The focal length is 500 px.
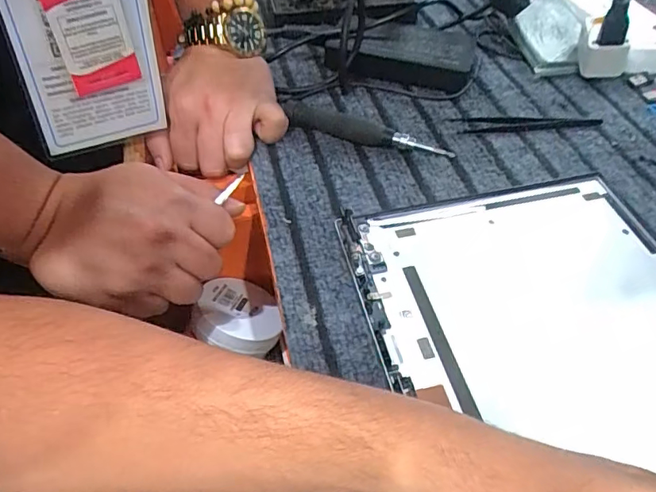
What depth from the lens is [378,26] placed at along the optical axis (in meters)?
0.493

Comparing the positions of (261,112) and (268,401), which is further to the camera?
(261,112)

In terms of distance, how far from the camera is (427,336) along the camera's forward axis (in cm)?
30.5

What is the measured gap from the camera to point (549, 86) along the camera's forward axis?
1.576 ft

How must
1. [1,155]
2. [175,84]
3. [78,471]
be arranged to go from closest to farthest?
[78,471]
[1,155]
[175,84]

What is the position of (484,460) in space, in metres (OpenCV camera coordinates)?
(0.059, 0.081, 0.190)

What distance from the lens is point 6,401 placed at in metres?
0.217

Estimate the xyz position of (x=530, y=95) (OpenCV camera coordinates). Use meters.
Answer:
(0.192, -0.142, 0.476)

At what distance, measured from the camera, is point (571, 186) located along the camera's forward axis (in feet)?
1.257

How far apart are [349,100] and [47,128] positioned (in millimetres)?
252

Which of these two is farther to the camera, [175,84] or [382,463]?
[175,84]

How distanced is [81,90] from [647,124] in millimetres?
470

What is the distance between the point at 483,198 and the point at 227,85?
22.9cm

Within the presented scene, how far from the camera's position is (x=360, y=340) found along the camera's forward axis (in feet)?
0.995

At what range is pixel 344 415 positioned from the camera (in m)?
0.208

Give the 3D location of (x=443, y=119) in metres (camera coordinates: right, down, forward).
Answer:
(0.103, -0.113, 0.449)

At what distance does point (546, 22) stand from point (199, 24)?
0.347m

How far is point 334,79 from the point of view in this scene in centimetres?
47.8

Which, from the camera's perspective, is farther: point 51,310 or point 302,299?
point 302,299

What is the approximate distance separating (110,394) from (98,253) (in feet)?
0.407

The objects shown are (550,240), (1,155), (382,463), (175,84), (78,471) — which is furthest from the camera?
(175,84)

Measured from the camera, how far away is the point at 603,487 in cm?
18.0

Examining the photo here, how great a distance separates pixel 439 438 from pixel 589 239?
22.5 centimetres
